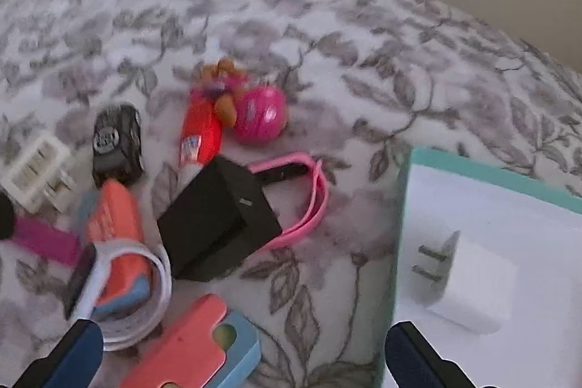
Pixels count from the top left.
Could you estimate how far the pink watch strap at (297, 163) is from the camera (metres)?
The camera is 0.186 m from the pink watch strap at (297, 163).

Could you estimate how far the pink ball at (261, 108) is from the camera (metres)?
The camera is 0.188 m from the pink ball at (261, 108).

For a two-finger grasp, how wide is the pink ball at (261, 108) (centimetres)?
Just about 3.0 cm.

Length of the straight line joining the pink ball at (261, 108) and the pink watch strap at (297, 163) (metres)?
About 0.038 m apart.

